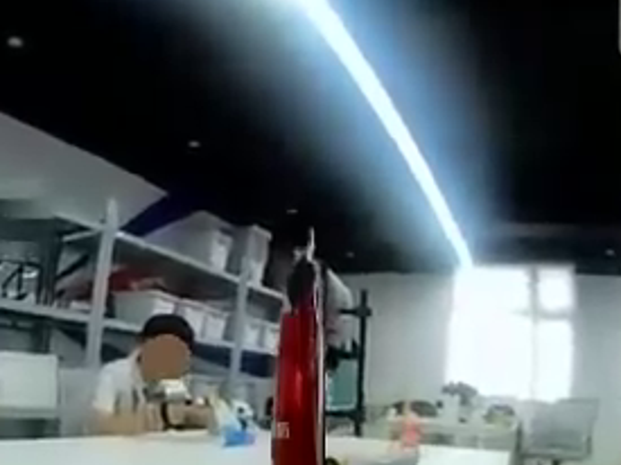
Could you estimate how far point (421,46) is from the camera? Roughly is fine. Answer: 241 centimeters
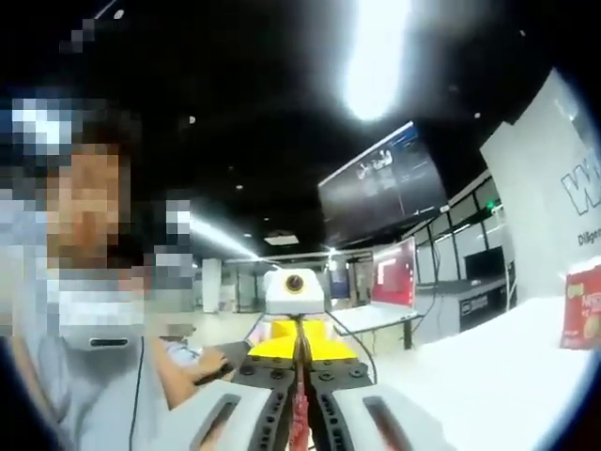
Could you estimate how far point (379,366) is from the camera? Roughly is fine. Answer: 45 centimeters
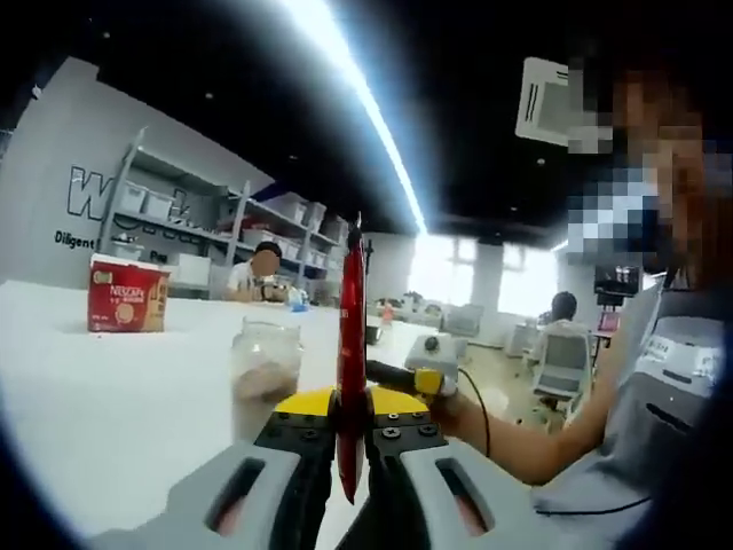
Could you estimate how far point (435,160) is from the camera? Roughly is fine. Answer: 274 centimeters
